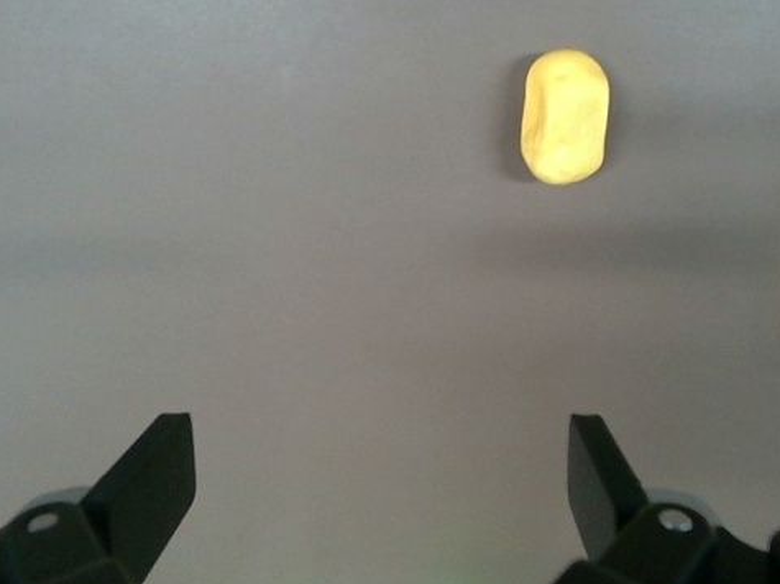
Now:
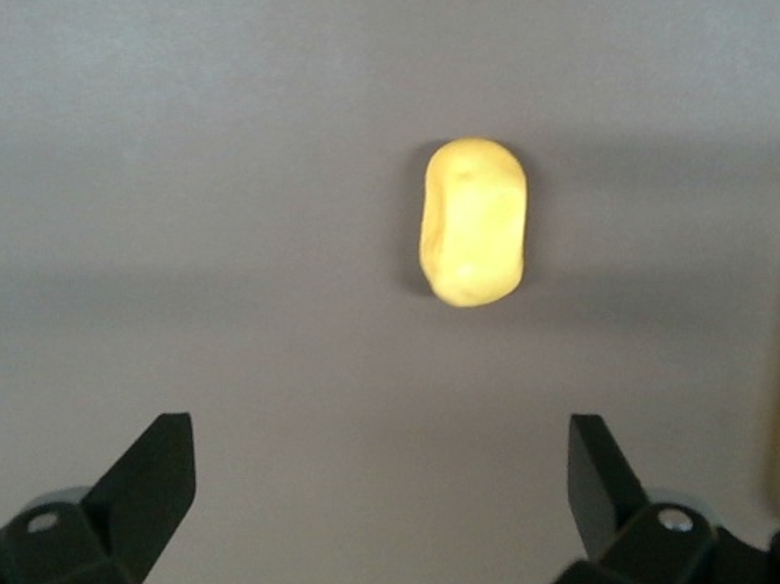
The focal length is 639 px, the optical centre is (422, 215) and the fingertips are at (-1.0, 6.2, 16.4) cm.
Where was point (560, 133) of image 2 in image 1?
[635, 46]
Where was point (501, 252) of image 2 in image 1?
[589, 138]
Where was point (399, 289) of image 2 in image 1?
[501, 176]
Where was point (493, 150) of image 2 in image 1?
[582, 58]
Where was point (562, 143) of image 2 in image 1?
[637, 54]
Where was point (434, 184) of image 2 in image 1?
[534, 86]
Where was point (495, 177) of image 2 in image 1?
[584, 79]
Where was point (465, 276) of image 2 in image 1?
[560, 158]
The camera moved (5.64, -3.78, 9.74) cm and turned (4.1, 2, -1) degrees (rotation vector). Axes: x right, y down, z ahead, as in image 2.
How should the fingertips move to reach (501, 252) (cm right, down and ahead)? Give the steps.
Match in image 1: (589, 138)
Lens distortion: small
With the camera's turn undone = (589, 138) rotated by (-4.1, -2, 1) degrees = (565, 187)
Shift in y = 187 - 252 = -65 px
Pixels from centre = 187 - 215 = -28 px
Depth = (focal length * move down - pixels from centre * move ahead) / shift = (639 * (-3.78) - (-28) * 9.74) / (-65) = (-2415.42 - (-272.72)) / (-65) = -2142.7 / (-65) = 33.0 cm
Right of the camera = (x - centre x) * depth / focal length = (501 - 422) * 33.0 / 639 = 4.1 cm
Down from the camera = (y - centre y) * depth / focal length = (252 - 215) * 33.0 / 639 = 1.9 cm
Offset = (right, down, depth) - fingertips = (4.1, 1.9, 33.0) - (-1.0, 6.2, 16.4) = (5.1, -4.3, 16.6) cm
If I closed now, would that point be between the fingertips? no
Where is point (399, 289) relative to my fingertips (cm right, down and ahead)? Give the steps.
Match in image 1: (501, 176)
Lens distortion: small
With the camera's turn undone = (501, 176) rotated by (-4.1, -2, 1) degrees = (479, 223)
Shift in x = 479 - 399 = 80 px
Pixels from centre = 479 - 422 = 57 px
Depth = (focal length * move right - pixels from centre * move ahead) / shift = (639 * 5.64 - 57 * 9.74) / 80 = (3603.96 - 555.18) / 80 = 3048.78 / 80 = 38.1 cm
Right of the camera = (x - centre x) * depth / focal length = (399 - 422) * 38.1 / 639 = -1.4 cm
Down from the camera = (y - centre y) * depth / focal length = (289 - 215) * 38.1 / 639 = 4.4 cm
Offset = (right, down, depth) - fingertips = (-1.4, 4.4, 38.1) - (-1.0, 6.2, 16.4) = (-0.4, -1.8, 21.7) cm
If I closed now, would that point be between the fingertips? no
